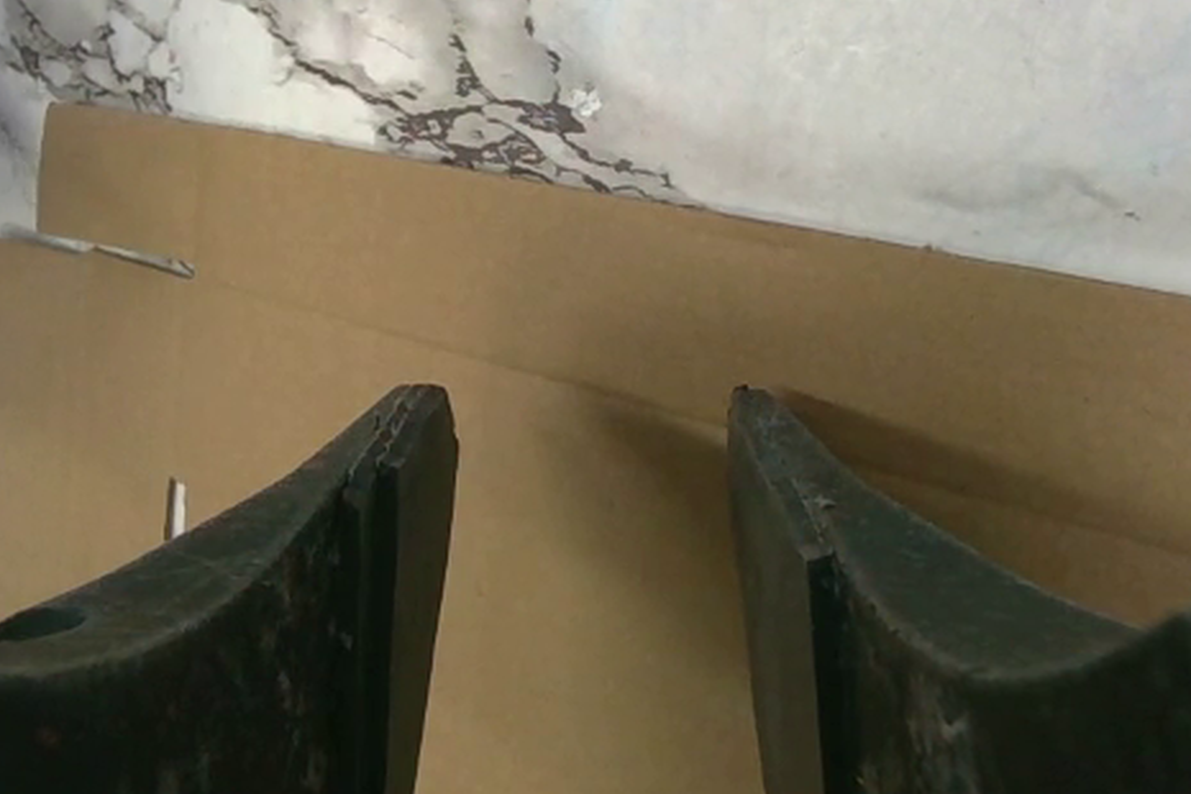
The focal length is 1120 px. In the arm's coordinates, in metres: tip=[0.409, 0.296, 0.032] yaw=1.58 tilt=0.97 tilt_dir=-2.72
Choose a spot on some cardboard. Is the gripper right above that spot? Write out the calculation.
Cardboard: at (1189, 454)
Spot straight below the gripper: (641, 398)
Gap right in the image ~ 0.072 m
Gap up in the image ~ -0.003 m
Image right, in the arm's axes = (cos(yaw), sin(yaw)) = (cos(1.58), sin(1.58)) = (-0.009, 1.000)
Image up, in the arm's axes = (-sin(yaw), cos(yaw)) = (-1.000, -0.009)
Move = gap right * image right + gap up * image up = 0.072 * (-0.009, 1.000) + (-0.003) * (-1.000, -0.009) = (0.002, 0.072) m
Goal = tip + move = (0.409, 0.296) + (0.002, 0.072) = (0.411, 0.368) m
Length of the move = sqrt(0.002**2 + 0.072**2) = 0.072 m
Lined up (within 0.02 m)? 0.072 >= 0.02, so no
